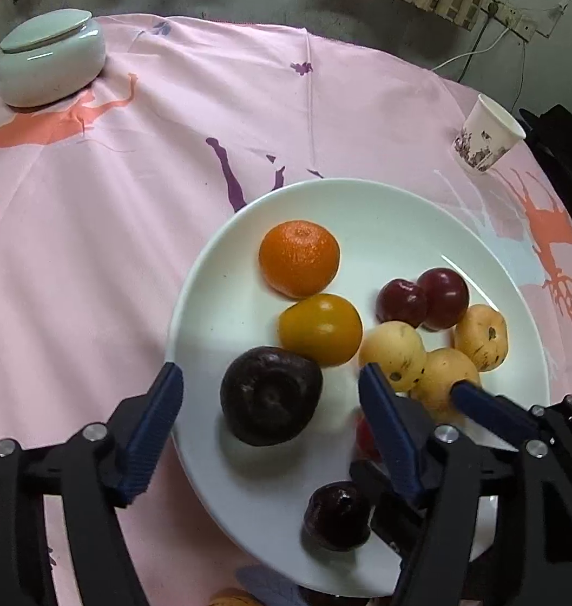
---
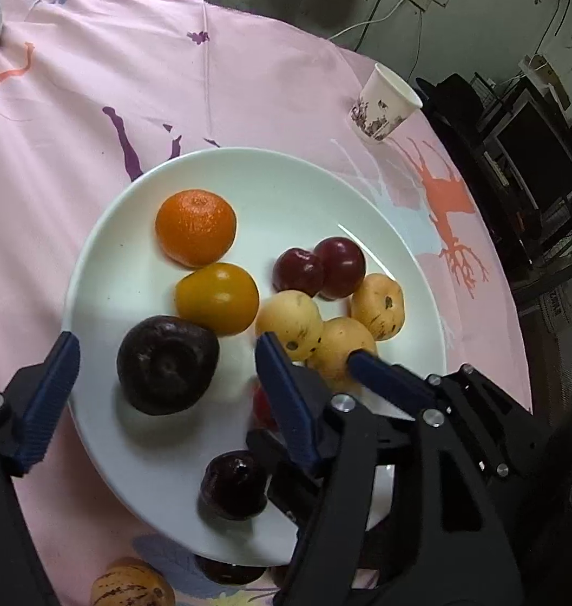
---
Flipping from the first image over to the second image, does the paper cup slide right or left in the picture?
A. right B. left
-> B. left
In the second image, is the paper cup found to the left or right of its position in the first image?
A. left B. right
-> A. left
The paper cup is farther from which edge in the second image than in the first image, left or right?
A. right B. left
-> A. right
